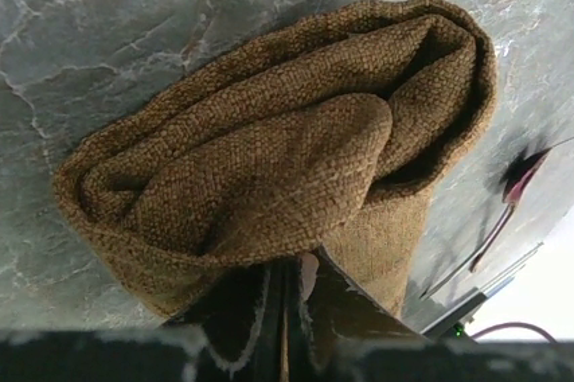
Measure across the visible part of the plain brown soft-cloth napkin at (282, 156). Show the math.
Actual span ≈ 7.4 cm
Endpoints: (67, 159), (461, 154)
Apparent span = √((461 - 67)² + (159 - 154)²) = 394 px
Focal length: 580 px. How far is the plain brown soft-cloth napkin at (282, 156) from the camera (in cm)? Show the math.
Distance = focal length × actual span / apparent span = 580 × 7.4 / 394 = 10.9 cm
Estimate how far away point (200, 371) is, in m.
0.036
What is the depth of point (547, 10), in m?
0.206
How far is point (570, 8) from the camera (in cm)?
22.2
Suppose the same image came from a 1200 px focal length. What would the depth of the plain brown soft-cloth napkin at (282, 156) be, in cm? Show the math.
Distance = focal length × actual span / apparent span = 1200 × 7.4 / 394 = 22.5 cm
